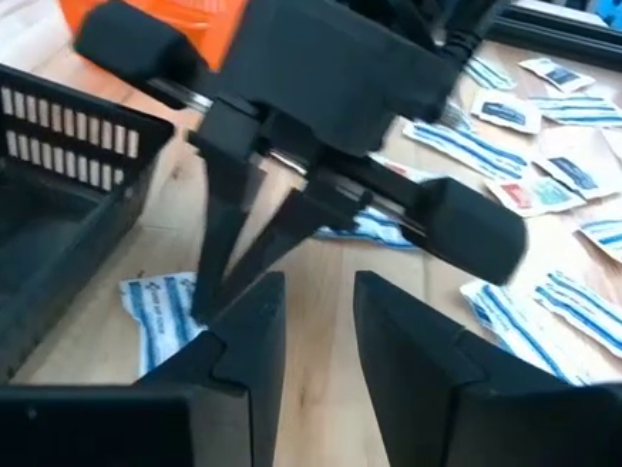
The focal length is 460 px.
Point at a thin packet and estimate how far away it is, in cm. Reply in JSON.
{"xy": [564, 77], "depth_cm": 46.5}
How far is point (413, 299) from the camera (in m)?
0.088
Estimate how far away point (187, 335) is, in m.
0.203
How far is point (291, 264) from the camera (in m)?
0.242
